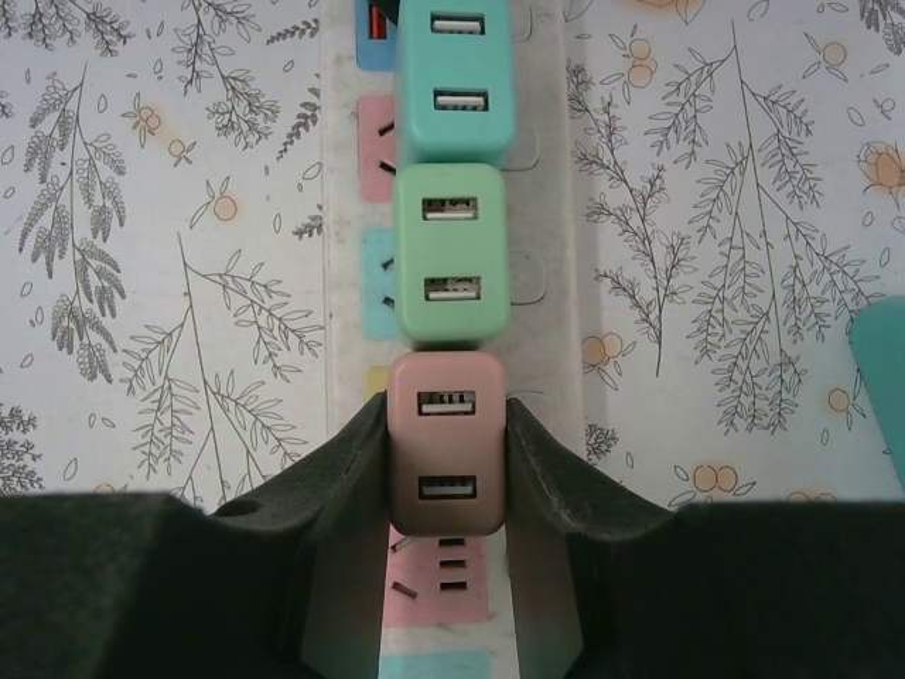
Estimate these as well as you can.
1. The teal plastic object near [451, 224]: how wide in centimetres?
2.4
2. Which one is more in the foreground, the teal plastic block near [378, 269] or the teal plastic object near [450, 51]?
teal plastic object
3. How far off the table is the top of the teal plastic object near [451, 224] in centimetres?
7.7
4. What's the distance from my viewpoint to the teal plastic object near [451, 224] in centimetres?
12.2
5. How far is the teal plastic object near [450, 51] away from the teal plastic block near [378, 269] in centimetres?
6.5
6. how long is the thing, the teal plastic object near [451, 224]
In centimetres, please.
4.1
